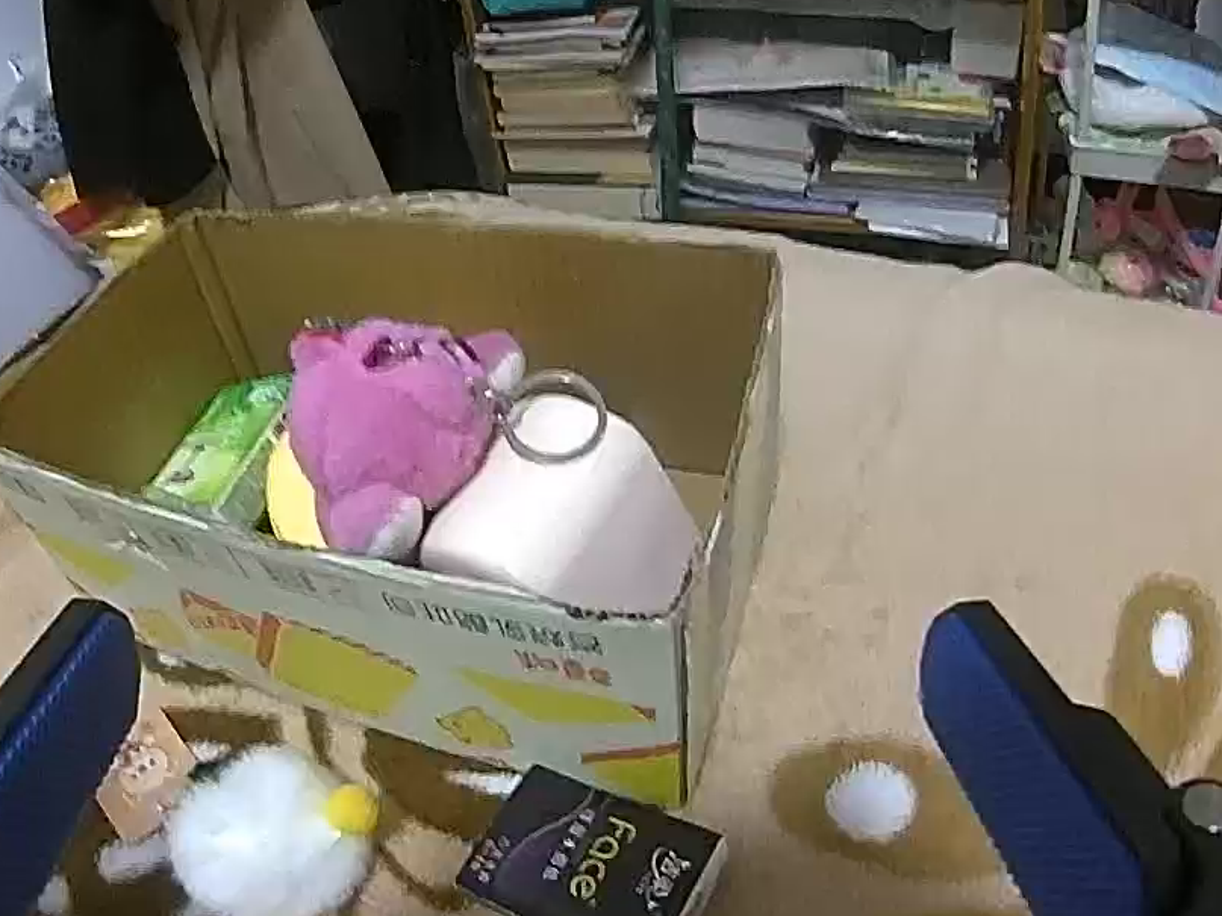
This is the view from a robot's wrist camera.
1. Treated as a south-up map, would the white cart at x=1162, y=62 lie to the north of the green pack at x=218, y=453?
no
2. If you stood in front of the camera looking at it, would the cardboard box at x=415, y=669 be on your left?
no
3. Would denying that the white cart at x=1162, y=62 is to the left of the green pack at x=218, y=453 be a mistake?
no
4. First claim: the green pack at x=218, y=453 is nearer the camera than the pale pink roll at x=567, y=526. Second claim: the pale pink roll at x=567, y=526 is nearer the camera than the green pack at x=218, y=453. Which is false, the first claim or the second claim?
the first claim
5. Turning the camera which way, right or left, would fail to move the white fluffy toy at x=271, y=833 toward the centre of the frame?
right
6. Does `assert z(the green pack at x=218, y=453) >= z(the white fluffy toy at x=271, y=833)` pass, with z the distance along the camera's optical axis?
yes
